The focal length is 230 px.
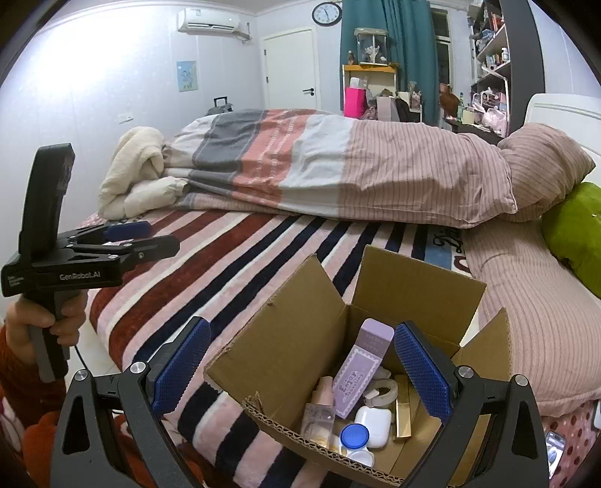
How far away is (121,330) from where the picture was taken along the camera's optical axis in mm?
333

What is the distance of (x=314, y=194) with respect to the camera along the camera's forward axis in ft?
1.868

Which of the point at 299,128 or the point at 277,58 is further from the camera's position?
the point at 277,58

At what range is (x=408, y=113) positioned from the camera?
5.369 feet

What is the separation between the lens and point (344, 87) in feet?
7.180

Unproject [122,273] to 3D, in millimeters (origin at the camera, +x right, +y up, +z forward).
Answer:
(-113, -11, 116)

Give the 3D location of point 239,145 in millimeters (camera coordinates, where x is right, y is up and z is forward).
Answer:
(-195, 360, 675)

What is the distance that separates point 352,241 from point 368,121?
0.419 meters

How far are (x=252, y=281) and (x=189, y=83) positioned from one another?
275.8 centimetres

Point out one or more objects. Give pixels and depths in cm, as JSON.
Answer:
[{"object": "blue-capped jar", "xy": [354, 436], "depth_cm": 17.2}, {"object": "lilac carton", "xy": [362, 369], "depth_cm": 22.7}, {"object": "white earbud case", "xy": [372, 420], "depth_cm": 20.4}, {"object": "striped blanket", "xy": [210, 270], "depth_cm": 46.7}, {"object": "pink bottle", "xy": [319, 411], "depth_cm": 19.9}]

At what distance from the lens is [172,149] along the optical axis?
2.355 ft

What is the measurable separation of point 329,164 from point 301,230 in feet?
0.605

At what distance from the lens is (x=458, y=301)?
7.08 inches

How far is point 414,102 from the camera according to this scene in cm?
187.7

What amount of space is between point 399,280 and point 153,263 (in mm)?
538

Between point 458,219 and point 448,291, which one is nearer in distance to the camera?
point 448,291

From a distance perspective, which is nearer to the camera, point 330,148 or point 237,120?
point 330,148

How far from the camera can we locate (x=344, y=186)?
0.524 m
